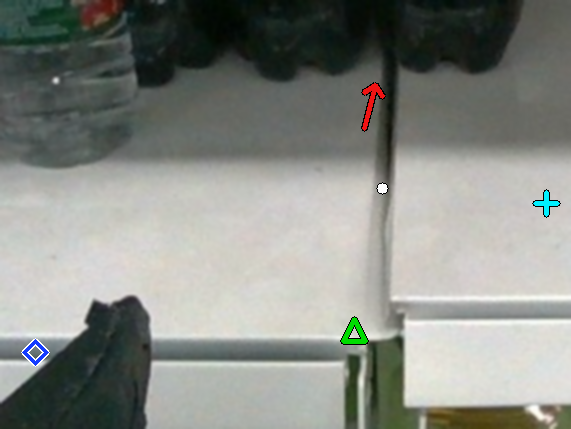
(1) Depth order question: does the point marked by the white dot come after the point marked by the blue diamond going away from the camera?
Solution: yes
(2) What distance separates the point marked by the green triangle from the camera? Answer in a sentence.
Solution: I'd say 30.2 centimeters.
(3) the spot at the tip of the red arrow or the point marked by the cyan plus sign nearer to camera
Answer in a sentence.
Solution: The point marked by the cyan plus sign is in front.
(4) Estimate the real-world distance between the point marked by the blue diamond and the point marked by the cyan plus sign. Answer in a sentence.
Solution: It comes to 19.5 centimeters.
